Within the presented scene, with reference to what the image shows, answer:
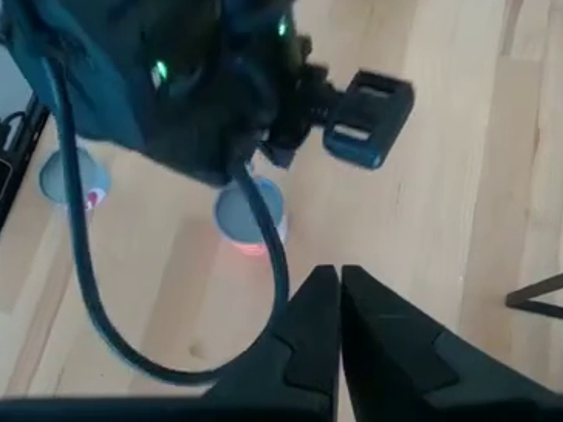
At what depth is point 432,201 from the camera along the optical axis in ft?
1.625

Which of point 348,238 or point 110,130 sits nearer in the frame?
point 110,130

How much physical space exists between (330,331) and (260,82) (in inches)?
7.96

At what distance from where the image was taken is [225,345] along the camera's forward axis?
0.474 m

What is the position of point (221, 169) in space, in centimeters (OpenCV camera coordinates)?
(-3.0, -2.1, 25.8)

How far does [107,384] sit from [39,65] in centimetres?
36.6

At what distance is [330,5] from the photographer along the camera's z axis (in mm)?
576

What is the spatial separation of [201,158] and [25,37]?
0.092m

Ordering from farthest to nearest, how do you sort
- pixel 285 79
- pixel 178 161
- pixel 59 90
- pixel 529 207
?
pixel 529 207 > pixel 285 79 > pixel 178 161 > pixel 59 90

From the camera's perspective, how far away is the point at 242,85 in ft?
0.831

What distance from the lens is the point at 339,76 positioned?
548mm

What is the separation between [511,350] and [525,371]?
21 millimetres

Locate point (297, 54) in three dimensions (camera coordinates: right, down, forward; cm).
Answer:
(0.9, -8.7, 28.0)

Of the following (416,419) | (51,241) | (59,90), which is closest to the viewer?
(416,419)

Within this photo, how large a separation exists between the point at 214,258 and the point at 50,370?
189 mm

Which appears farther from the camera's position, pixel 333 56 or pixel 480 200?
pixel 333 56

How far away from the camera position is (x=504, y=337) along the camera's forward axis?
45.1cm

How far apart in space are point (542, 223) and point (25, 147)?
0.544 metres

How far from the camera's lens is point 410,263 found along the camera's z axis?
1.574 feet

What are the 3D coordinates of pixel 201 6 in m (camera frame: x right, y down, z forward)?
(-0.032, -0.081, 0.200)

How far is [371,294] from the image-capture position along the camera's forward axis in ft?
0.296

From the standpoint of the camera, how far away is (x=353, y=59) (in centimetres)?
55.2

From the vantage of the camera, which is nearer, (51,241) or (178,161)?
(178,161)
